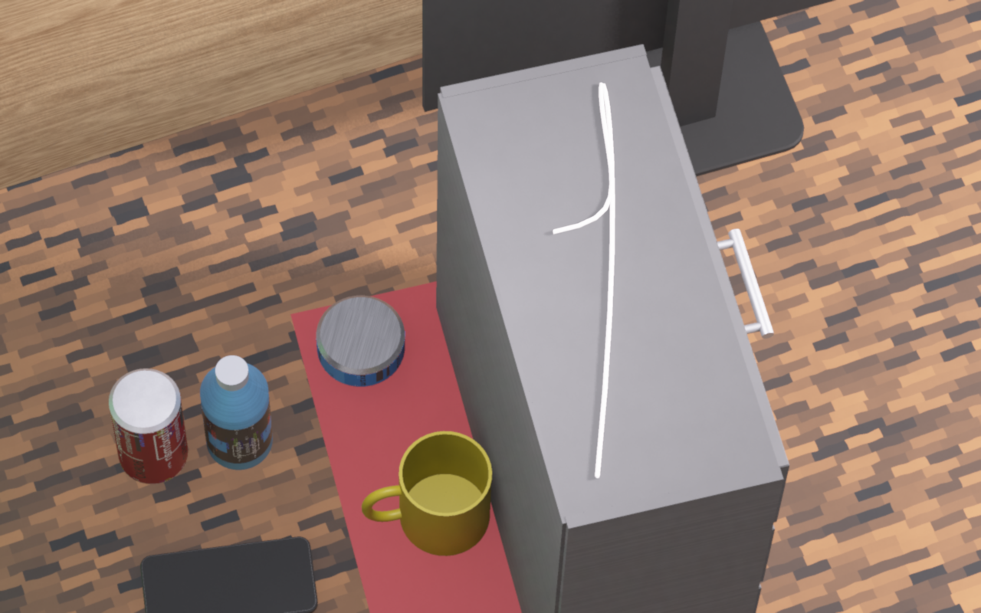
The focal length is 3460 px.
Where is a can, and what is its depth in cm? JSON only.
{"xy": [149, 426], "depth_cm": 316.3}
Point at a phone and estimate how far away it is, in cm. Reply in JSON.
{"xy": [232, 578], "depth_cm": 321.9}
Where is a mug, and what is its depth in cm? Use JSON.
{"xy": [440, 494], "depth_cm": 326.6}
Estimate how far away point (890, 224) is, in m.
3.41
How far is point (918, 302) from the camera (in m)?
3.37
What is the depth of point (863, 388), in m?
3.33
